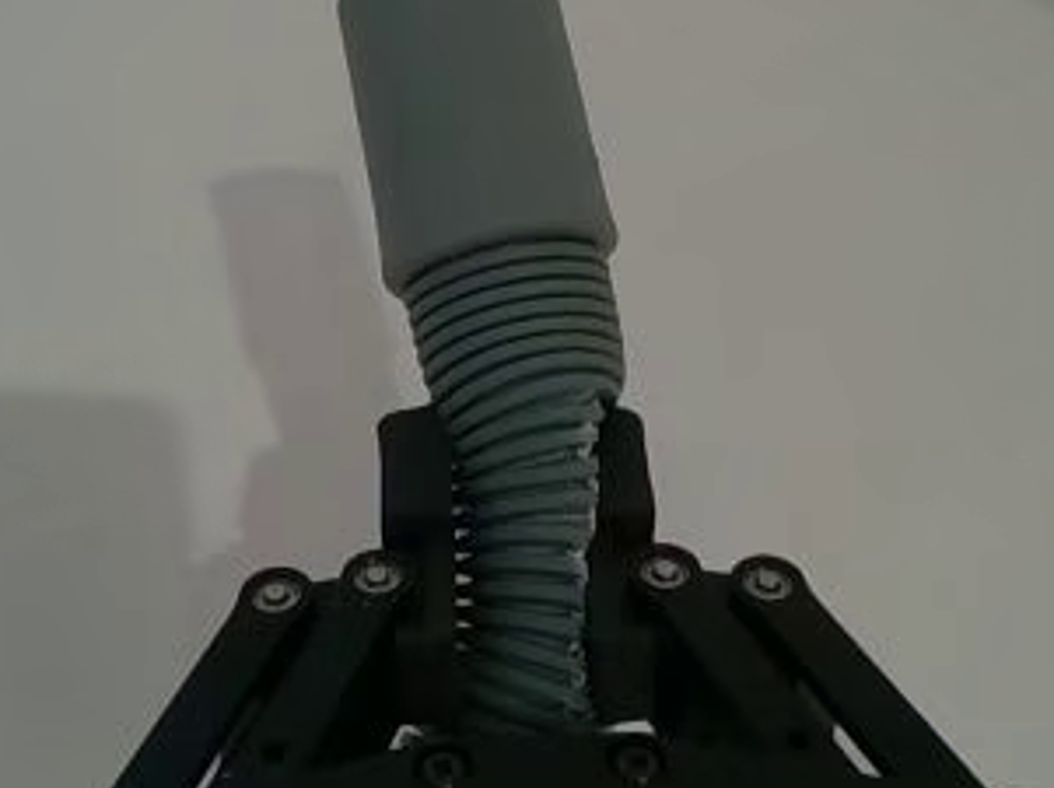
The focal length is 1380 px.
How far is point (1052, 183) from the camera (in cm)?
40.6
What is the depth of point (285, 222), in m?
0.310
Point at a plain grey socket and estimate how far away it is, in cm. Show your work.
Location: (484, 117)
Endpoints: (360, 127), (579, 82)
Size in the image = √((579 − 360)² + (127 − 82)²) = 224 px
True size ≈ 2.9 cm
Distance = focal length × true size ÷ size in the image = 1380 × 2.9 ÷ 224 = 17.9 cm
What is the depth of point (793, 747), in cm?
13.3
